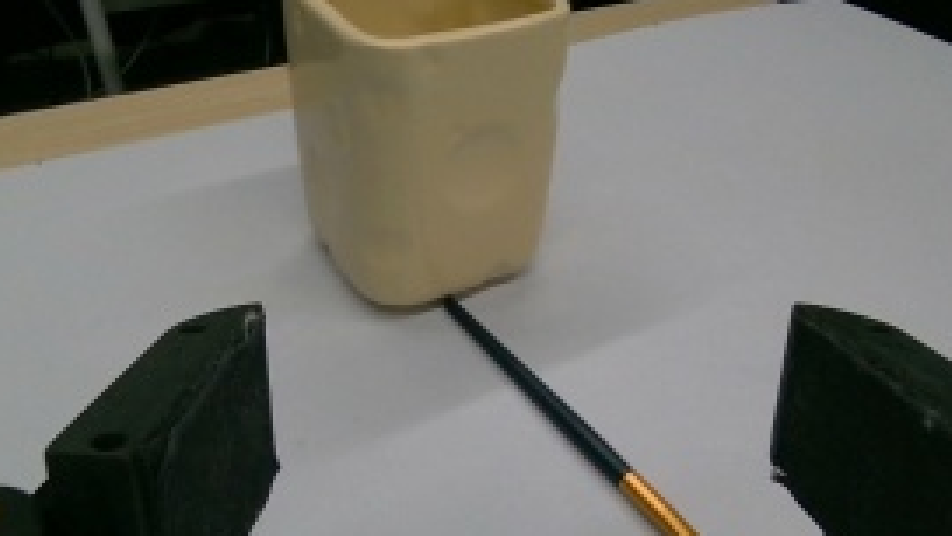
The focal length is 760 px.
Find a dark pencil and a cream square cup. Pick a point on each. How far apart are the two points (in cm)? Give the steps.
Dark pencil: pixel (568, 422), depth ≈ 26.6 cm
Cream square cup: pixel (470, 96), depth ≈ 24.8 cm
Offset in the image plane ≈ 11.3 cm
Depth offset = 26.6 - 24.8 = 1.8 cm
Distance = √(offset in the image plane² + depth offset²) = √(11.3² + 1.8²) = 11.4 cm
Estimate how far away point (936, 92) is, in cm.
49.0
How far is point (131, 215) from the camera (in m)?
0.347
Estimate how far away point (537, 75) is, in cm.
25.8
